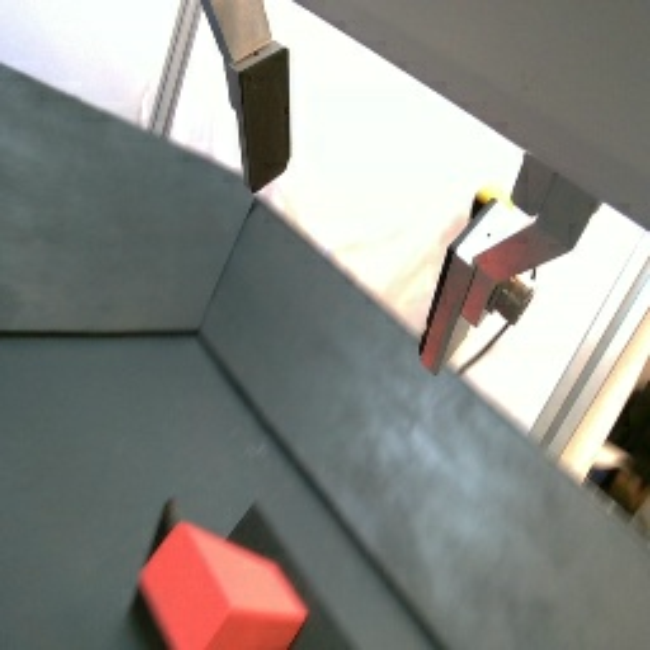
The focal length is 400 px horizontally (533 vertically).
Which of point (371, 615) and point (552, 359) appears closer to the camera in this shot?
point (371, 615)

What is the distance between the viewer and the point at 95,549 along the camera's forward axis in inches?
11.11

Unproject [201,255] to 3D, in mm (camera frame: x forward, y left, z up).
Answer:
(580, 169, 80)

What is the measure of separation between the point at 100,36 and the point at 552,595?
3.591 feet

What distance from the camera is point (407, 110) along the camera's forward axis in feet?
2.07

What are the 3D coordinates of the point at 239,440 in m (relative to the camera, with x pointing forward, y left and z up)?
(0.455, 0.088, -0.097)

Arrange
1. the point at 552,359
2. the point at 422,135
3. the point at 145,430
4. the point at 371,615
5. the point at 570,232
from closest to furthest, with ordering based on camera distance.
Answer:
the point at 570,232 → the point at 371,615 → the point at 145,430 → the point at 552,359 → the point at 422,135

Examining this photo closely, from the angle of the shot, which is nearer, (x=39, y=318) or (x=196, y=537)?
(x=196, y=537)

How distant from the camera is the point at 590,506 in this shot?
416mm

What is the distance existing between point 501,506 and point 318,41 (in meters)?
0.65

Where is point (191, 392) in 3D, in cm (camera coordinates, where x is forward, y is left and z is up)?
(47.2, 14.9, -5.7)

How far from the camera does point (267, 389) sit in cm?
51.1

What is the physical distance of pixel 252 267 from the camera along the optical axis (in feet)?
1.99

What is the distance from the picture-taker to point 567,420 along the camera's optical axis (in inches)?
18.88

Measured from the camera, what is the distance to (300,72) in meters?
0.74

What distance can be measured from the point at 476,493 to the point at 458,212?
30.7 centimetres

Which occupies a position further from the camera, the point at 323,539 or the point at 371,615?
the point at 323,539

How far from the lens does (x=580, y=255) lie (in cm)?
51.2

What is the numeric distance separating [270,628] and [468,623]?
0.797 feet

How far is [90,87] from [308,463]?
0.85 meters

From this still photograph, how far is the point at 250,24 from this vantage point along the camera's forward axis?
12.2 centimetres

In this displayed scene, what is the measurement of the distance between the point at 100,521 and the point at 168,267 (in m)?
0.29

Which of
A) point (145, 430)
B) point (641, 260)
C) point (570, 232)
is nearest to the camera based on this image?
point (570, 232)
